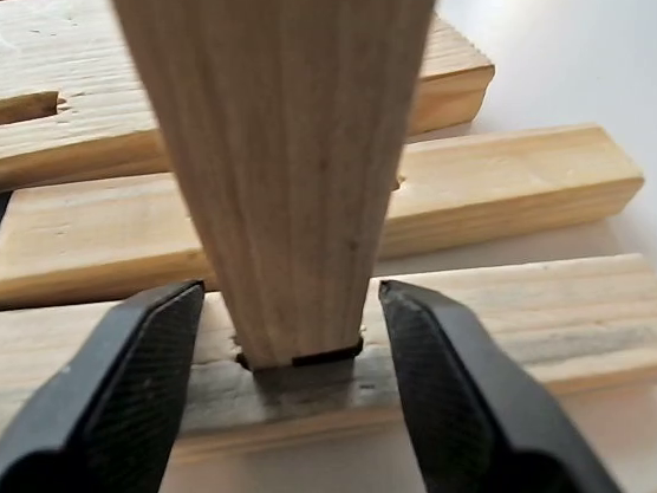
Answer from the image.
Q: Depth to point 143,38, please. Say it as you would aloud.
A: three centimetres
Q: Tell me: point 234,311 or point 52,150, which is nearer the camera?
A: point 234,311
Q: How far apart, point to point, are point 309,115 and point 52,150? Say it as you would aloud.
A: eleven centimetres
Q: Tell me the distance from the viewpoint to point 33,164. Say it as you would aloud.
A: eleven centimetres
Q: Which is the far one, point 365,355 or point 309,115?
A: point 365,355
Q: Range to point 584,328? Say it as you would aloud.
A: ten centimetres
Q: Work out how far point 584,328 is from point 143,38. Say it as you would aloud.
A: twelve centimetres
